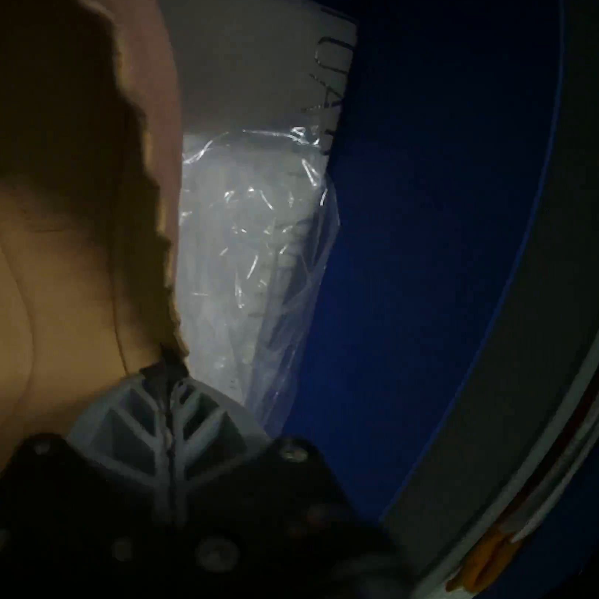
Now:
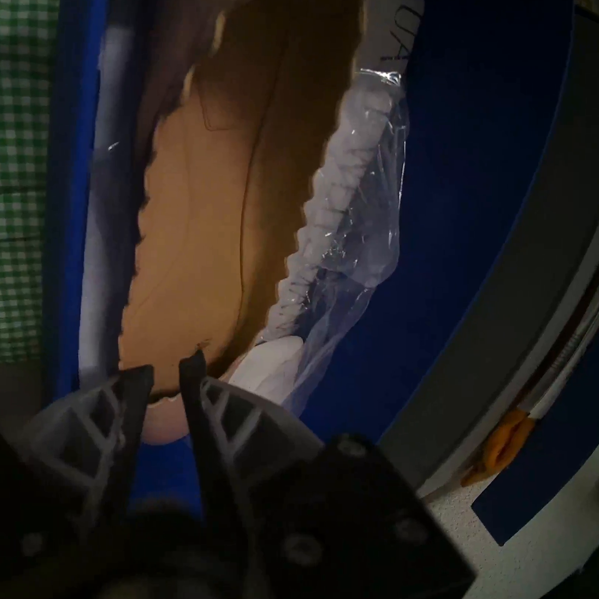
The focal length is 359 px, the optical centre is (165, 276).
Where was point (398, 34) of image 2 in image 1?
[321, 76]
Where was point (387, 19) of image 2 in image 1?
[303, 57]
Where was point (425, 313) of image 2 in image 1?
[375, 437]
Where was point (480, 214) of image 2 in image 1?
[441, 316]
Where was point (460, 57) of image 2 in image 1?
[408, 95]
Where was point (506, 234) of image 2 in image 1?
[477, 349]
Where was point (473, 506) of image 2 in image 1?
out of view
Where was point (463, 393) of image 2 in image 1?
[431, 526]
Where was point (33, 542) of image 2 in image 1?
on the gripper
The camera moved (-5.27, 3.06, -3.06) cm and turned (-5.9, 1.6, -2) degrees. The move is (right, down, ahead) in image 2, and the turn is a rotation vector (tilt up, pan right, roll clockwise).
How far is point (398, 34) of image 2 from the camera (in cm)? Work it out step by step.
Match in image 1: (321, 76)
Lens distortion: too large to triangulate
Estimated depth ≈ 14.1 cm
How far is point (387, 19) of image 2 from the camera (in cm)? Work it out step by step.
Match in image 1: (303, 57)
Lens distortion: too large to triangulate
Estimated depth ≈ 13.7 cm
